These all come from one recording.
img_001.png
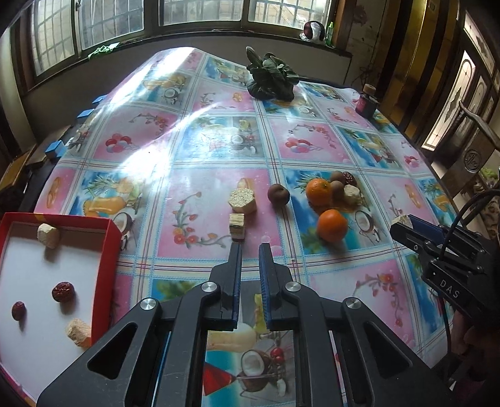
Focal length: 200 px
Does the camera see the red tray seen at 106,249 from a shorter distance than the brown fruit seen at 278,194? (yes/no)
yes
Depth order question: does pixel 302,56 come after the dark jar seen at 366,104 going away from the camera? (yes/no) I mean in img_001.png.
yes
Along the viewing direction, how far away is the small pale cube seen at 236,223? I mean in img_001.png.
18.2 centimeters
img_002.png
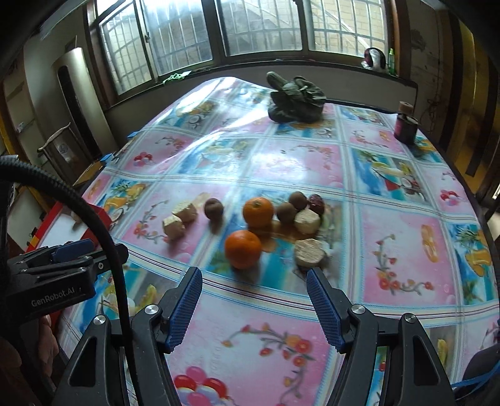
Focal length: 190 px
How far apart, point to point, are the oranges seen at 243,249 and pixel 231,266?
3.2 centimeters
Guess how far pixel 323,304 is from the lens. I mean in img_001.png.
7.2 centimeters
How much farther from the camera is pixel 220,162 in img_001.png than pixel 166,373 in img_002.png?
21.8 centimeters
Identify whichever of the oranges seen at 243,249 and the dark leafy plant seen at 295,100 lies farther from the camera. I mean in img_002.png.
the dark leafy plant
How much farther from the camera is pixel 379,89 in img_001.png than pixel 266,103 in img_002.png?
62.6 centimeters
